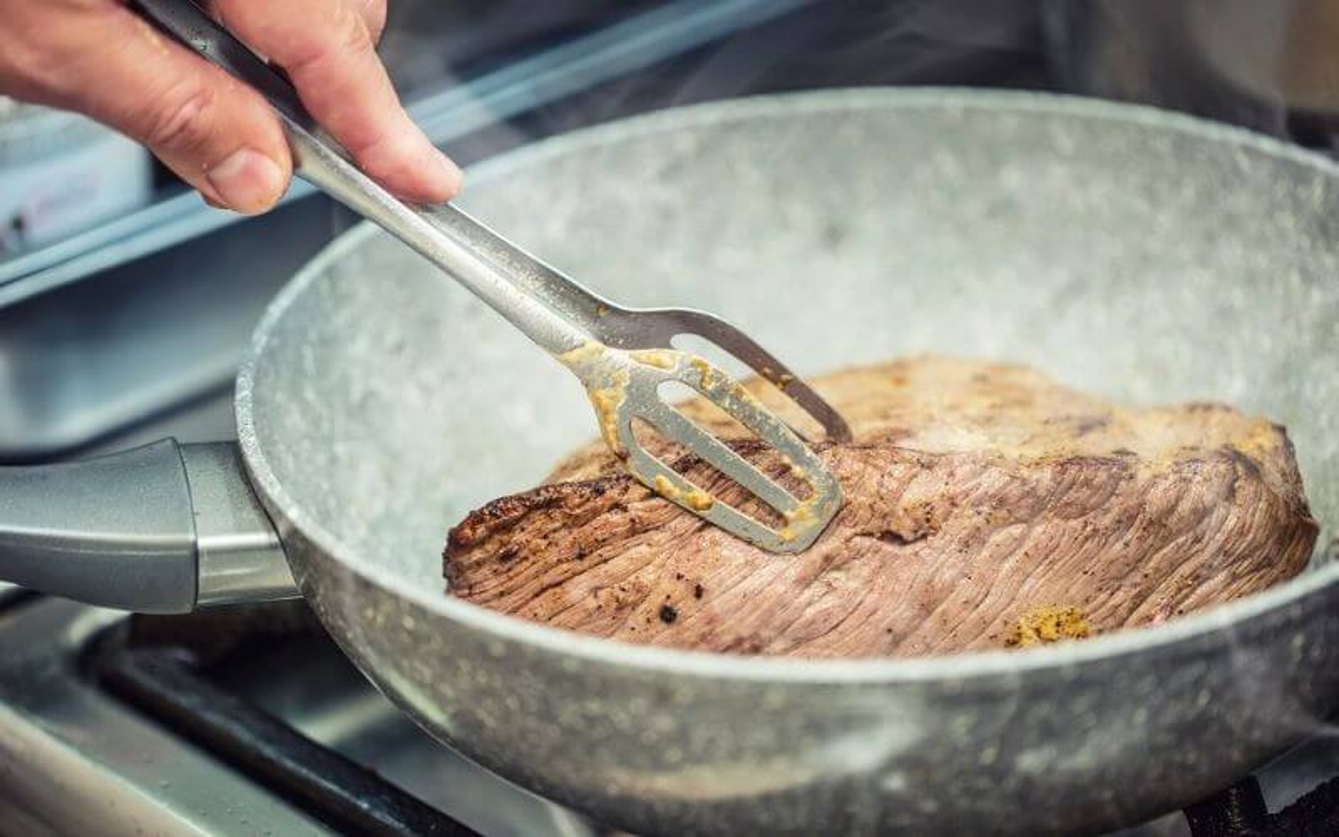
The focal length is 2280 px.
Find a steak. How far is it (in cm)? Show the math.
Position in the image: (914, 524)
Opposite edges: (446, 564), (1296, 491)
Span in pixels = sqrt((1296 - 446)**2 + (564 - 491)**2) = 853 px
True span ~ 19.0 cm
Distance = focal length * true span / span in pixels = 2280 * 19.0 / 853 = 50.8 cm
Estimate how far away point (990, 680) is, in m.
0.41
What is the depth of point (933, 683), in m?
0.41
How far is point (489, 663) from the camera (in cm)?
43.9
